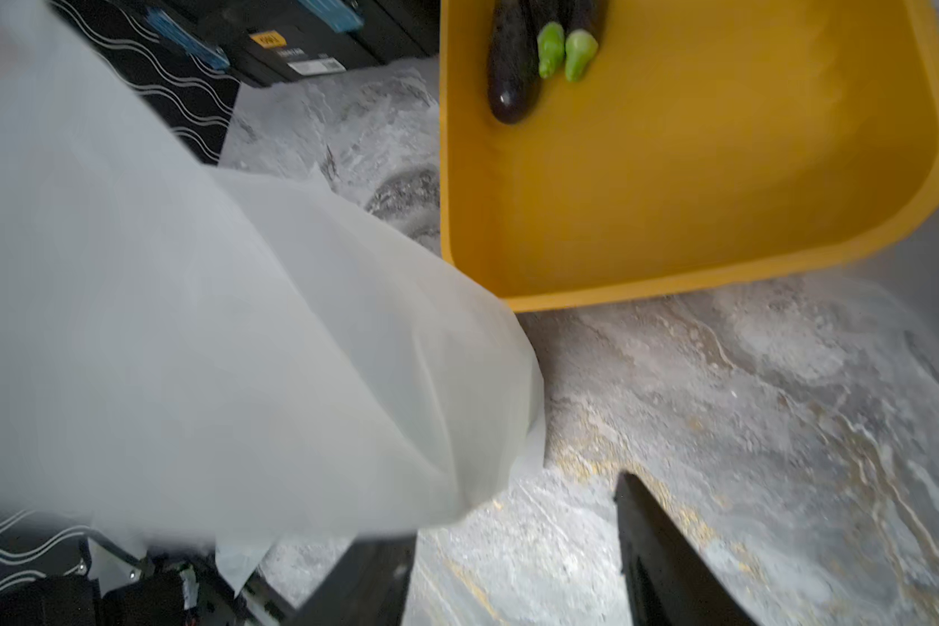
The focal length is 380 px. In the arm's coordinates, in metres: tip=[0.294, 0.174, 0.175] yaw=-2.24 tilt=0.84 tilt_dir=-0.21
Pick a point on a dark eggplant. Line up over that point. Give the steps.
Dark eggplant: pixel (512, 48)
Going straight down, the gripper lands at: (638, 436)
Offset right in the picture ≈ -0.068 m
Offset up in the picture ≈ 0.266 m
Picture right, in the arm's axes = (cos(yaw), sin(yaw)) = (cos(-2.24), sin(-2.24)) = (-0.620, -0.784)
Picture up, in the arm's axes = (-sin(yaw), cos(yaw)) = (0.784, -0.620)
Move = offset right × picture right + offset up × picture up = -0.068 × (-0.620, -0.784) + 0.266 × (0.784, -0.620) = (0.251, -0.112) m
New position = tip + move = (0.294, 0.174) + (0.251, -0.112) = (0.545, 0.062) m
Length of the move = √(0.251² + (-0.112)²) = 0.275 m
Lined up to begin with (within 0.02 m)? 0.275 ≥ 0.02, so no
